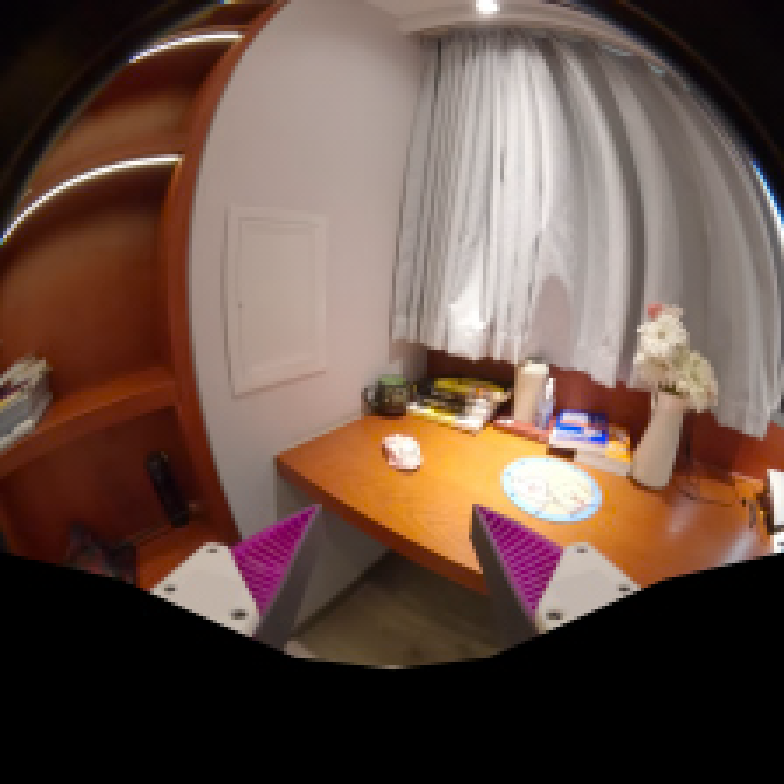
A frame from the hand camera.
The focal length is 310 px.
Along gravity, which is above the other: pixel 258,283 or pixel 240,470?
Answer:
pixel 258,283
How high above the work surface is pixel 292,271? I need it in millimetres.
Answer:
about 383 mm
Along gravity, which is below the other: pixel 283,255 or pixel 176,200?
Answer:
pixel 283,255
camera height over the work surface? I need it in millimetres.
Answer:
about 348 mm
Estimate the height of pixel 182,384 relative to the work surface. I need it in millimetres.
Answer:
about 208 mm
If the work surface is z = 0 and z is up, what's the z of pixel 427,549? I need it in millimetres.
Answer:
about 0 mm
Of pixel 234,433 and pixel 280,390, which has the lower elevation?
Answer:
pixel 234,433
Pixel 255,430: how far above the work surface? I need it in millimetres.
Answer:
about 74 mm
